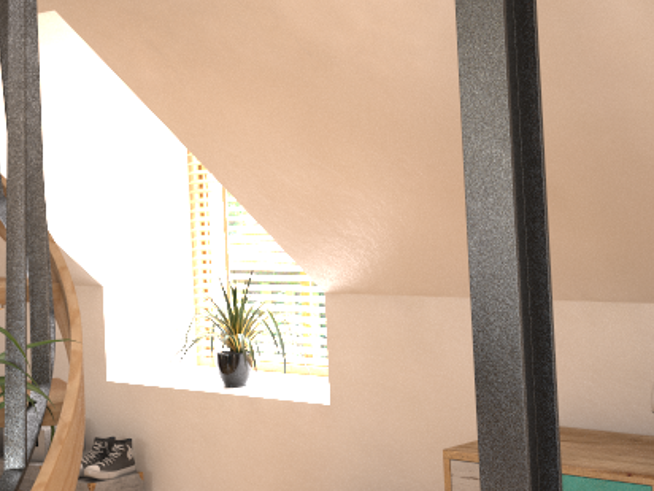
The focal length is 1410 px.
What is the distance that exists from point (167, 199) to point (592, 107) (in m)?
3.46

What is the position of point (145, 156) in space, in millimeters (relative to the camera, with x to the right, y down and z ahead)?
(-921, -450, 7078)

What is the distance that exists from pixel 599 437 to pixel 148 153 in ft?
10.00

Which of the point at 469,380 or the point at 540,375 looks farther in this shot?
the point at 469,380

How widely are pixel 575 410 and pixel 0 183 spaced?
97.3 inches

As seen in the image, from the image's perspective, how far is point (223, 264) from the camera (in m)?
7.27

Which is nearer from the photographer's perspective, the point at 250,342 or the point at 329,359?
the point at 329,359

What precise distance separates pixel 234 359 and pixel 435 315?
4.22 feet

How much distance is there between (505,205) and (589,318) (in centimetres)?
196

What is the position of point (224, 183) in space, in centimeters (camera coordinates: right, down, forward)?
(-40, -24, 544)

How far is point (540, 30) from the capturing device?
392cm

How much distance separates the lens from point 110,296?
22.7 ft

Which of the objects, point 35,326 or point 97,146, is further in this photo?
point 97,146

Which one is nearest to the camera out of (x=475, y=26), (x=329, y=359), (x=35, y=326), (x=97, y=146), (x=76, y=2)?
(x=35, y=326)

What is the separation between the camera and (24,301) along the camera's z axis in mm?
2758

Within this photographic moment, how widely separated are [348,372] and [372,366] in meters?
0.13

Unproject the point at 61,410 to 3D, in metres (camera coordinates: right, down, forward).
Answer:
(-0.55, 0.34, 2.92)

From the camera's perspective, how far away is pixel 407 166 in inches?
189

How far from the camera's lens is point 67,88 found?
670cm

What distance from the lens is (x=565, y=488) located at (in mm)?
4496

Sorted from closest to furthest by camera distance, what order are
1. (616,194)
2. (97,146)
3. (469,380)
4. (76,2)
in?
(616,194), (76,2), (469,380), (97,146)

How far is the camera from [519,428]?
3.24 meters

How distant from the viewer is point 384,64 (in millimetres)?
4343
